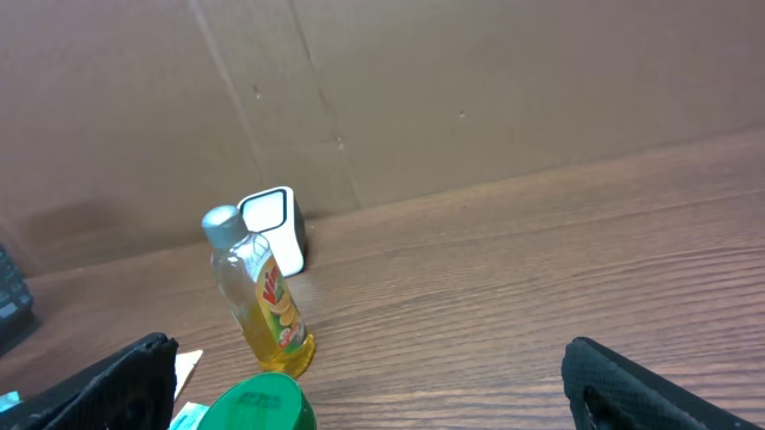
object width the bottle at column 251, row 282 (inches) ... 2
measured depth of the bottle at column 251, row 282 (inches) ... 12
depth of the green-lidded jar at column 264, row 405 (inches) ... 9
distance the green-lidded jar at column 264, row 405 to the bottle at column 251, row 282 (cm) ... 11
